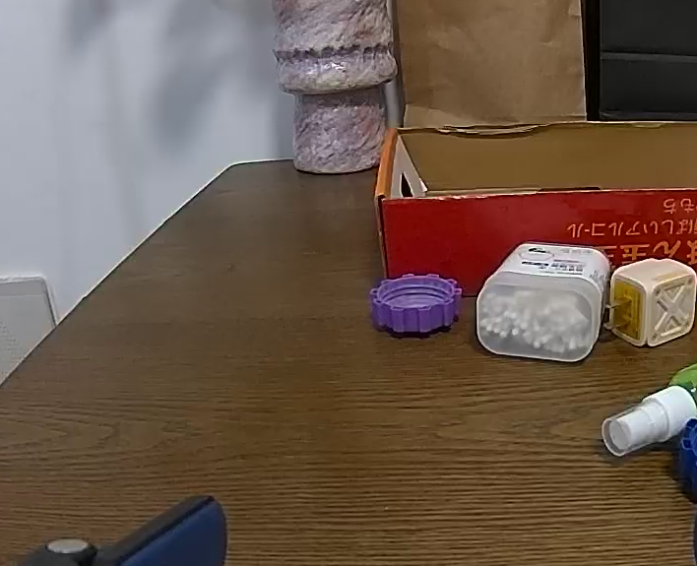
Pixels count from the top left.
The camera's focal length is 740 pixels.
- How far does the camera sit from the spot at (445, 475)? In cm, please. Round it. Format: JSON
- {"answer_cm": 31}
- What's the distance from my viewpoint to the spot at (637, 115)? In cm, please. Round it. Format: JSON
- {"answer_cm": 73}
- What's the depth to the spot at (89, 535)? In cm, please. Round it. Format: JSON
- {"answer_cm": 30}
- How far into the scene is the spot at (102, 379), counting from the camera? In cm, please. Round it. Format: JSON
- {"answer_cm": 43}
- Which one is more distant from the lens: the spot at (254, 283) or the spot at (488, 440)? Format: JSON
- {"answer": "spot at (254, 283)"}
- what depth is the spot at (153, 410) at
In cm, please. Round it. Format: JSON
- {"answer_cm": 39}
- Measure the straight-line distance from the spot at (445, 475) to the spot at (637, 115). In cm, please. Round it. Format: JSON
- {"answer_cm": 56}
